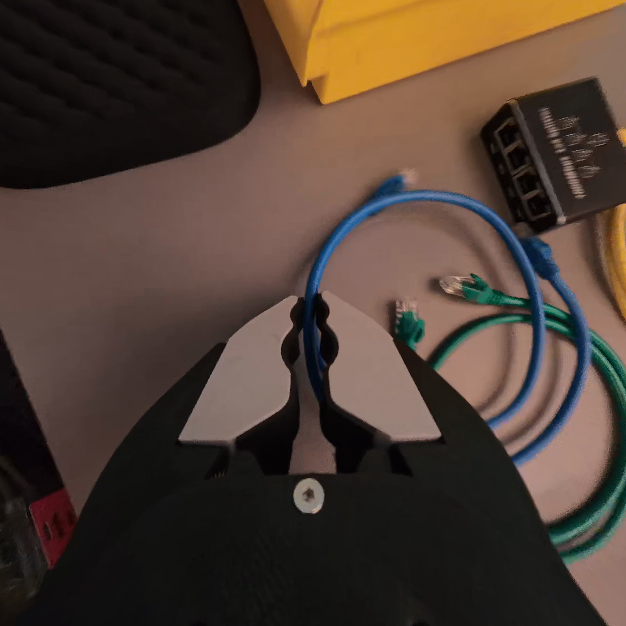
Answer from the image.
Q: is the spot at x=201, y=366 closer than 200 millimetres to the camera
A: yes
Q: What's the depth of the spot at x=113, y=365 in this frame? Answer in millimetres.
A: Somewhere near 149 millimetres.
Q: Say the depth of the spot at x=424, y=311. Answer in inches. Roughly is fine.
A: Its depth is about 7 inches.
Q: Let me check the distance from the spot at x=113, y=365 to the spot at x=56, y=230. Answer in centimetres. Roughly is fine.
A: Estimated: 9 centimetres.
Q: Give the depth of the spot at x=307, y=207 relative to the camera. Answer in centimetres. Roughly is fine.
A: It's roughly 17 centimetres from the lens.
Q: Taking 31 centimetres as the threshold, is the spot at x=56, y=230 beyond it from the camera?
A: no
